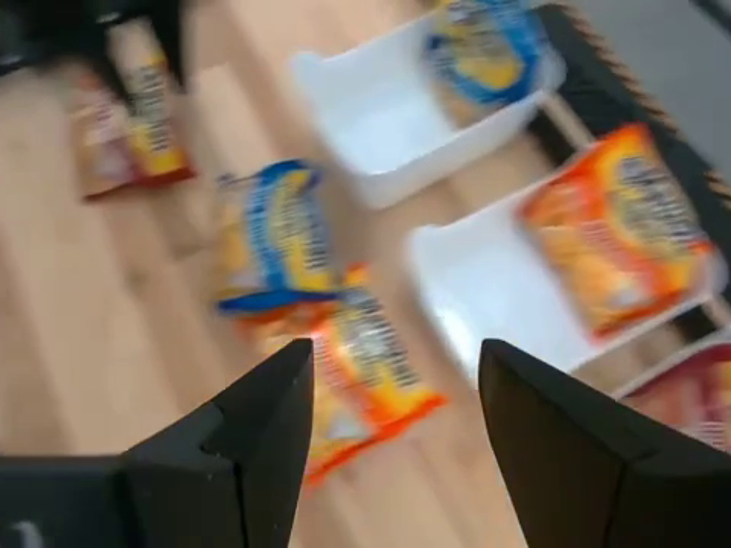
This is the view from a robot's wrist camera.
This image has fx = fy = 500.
1. What distance is point [341, 422] from the camera at, in centimetres? Roughly is fine. Tell me briefly.
Looks like 37 centimetres.
2. what is distance of point [146, 76] to the camera
Give it in centimetres. Roughly is fine. Answer in a sentence.
Point [146, 76] sits about 47 centimetres away.
3. Given point [521, 426] and point [648, 86], return the one closer to the camera. Tell me briefly.
Point [521, 426], I think.
4. How far into the scene is point [346, 66], counting from the camera, in centimetres? Roughly is fine. Answer in a sentence.
I'd estimate 47 centimetres.
5. Work out how far point [521, 426] is from point [346, 66]. Give it in centimetres. Roughly is fine. Tell me briefly.
Roughly 45 centimetres in a straight line.
6. Depth reading at point [96, 195], in centimetres? Roughly is fine. Answer in a sentence.
It's about 47 centimetres away.
7. Compute the depth of point [436, 273] in camera coordinates. Give it in centimetres. Roughly is fine. Answer in a sentence.
That's 43 centimetres.
